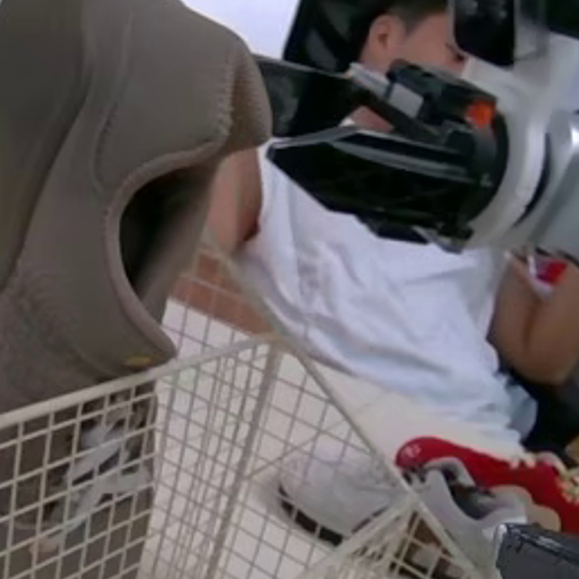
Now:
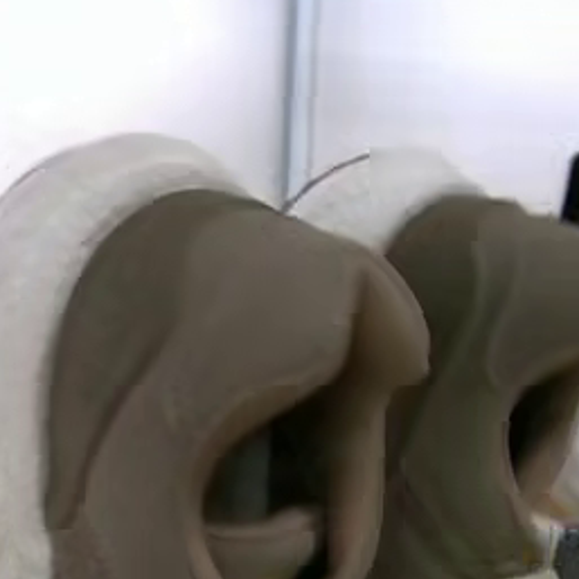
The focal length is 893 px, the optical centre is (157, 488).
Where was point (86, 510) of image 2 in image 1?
moved
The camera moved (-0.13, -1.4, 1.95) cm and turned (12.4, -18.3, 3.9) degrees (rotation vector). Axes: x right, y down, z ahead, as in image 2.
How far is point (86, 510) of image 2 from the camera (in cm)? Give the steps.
In image 1: it moved, so can't triangulate
Depth by eye ≈ 18.5 cm
